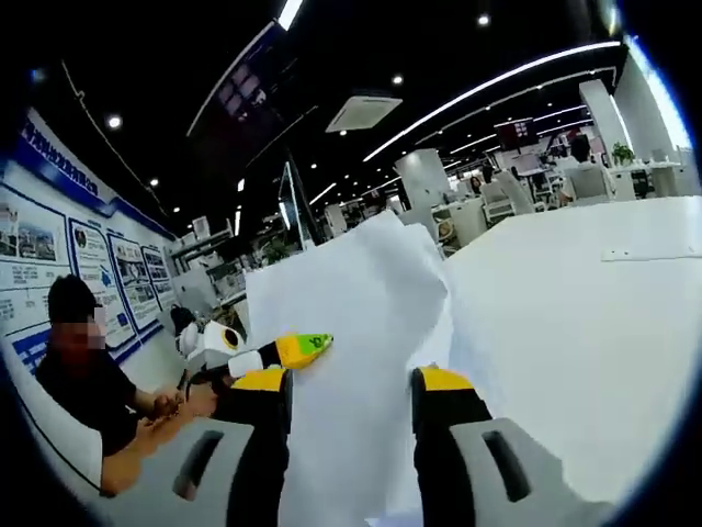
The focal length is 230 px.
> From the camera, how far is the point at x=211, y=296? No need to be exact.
381 cm.
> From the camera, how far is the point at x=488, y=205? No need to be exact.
298 cm.
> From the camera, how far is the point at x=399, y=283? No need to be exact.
20 cm.
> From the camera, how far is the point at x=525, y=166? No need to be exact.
204 cm.
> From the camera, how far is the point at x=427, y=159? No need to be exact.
534 cm.
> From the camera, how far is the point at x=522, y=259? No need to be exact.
40 cm.
